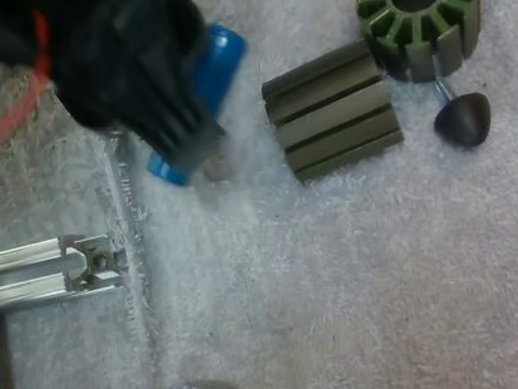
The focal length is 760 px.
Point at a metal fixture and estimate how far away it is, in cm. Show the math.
Location: (330, 112)
Endpoints: (276, 135), (385, 90)
Span in the image = √((385 - 276)² + (135 - 90)²) = 118 px
True span ≈ 3.9 cm
Distance = focal length · true span / span in the image = 760 · 3.9 / 118 = 25.1 cm
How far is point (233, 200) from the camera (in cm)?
32.0
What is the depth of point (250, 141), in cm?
31.8
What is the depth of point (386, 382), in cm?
29.2
